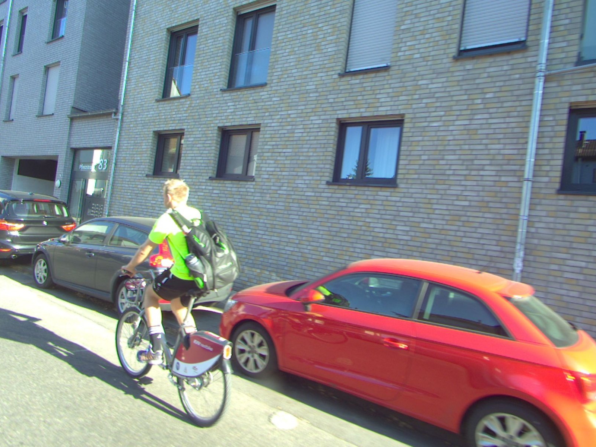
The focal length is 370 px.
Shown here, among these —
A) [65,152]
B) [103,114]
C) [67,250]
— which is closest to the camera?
[67,250]

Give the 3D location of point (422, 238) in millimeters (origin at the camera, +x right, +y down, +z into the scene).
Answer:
(2114, 255, 6217)

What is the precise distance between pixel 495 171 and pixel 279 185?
162 inches

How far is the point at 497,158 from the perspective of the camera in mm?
5760

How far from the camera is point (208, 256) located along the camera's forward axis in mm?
2692

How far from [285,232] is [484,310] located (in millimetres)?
5150

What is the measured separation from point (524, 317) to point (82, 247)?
6134 mm

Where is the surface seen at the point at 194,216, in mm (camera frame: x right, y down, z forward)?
(-796, -52, 2836)

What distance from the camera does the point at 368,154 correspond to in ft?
23.9

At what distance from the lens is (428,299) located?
319cm

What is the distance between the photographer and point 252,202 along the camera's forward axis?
8.30 m

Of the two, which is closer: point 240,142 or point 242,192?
point 242,192

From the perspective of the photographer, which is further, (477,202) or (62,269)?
(62,269)

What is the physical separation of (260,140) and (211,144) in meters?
1.60

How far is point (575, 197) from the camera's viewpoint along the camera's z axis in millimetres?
5142

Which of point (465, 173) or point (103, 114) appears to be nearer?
point (465, 173)

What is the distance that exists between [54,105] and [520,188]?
1580 cm

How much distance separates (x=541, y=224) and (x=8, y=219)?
383 inches

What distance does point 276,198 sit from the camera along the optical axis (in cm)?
795

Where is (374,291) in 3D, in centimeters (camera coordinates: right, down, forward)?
(72, 61, 340)

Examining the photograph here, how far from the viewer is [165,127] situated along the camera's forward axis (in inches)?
406

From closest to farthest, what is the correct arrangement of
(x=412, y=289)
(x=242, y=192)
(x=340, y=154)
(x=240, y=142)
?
(x=412, y=289), (x=340, y=154), (x=242, y=192), (x=240, y=142)

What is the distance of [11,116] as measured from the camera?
16.7 meters
